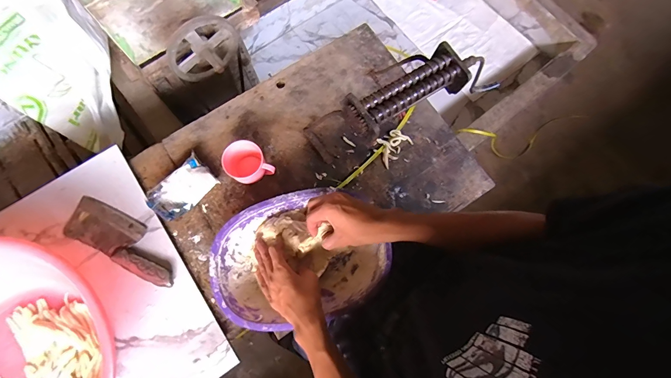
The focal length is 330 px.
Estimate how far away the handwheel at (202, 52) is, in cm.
90.1
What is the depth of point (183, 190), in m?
0.64
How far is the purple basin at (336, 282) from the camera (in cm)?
59.0
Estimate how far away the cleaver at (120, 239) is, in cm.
62.6
